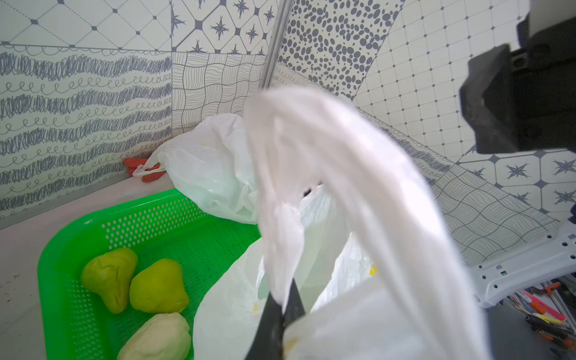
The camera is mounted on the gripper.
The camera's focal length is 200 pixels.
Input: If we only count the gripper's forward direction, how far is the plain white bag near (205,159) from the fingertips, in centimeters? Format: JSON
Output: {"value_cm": 34.8}
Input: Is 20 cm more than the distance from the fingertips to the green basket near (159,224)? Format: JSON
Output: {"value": false}
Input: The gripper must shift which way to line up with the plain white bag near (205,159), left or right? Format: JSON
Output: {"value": "left"}
